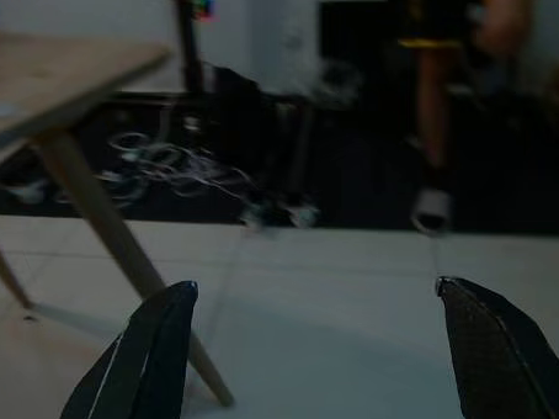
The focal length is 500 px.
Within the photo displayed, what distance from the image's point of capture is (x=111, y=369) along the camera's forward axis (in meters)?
0.079

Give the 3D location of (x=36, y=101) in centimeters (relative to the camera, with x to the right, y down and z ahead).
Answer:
(-23.7, -10.5, 49.0)

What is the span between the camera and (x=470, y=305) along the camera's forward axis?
9.7cm

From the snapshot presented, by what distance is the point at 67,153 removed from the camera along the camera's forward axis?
62.4cm

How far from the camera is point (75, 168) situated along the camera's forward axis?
25.18 inches

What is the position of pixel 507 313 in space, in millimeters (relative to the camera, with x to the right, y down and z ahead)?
(41, 19, 88)

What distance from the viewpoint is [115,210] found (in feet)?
2.301

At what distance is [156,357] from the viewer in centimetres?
8.3

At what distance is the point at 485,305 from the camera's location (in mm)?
92

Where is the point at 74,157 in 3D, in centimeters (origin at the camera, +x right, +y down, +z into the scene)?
(-25.8, -6.6, 63.3)

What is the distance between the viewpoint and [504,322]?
86mm

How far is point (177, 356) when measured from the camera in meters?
0.095
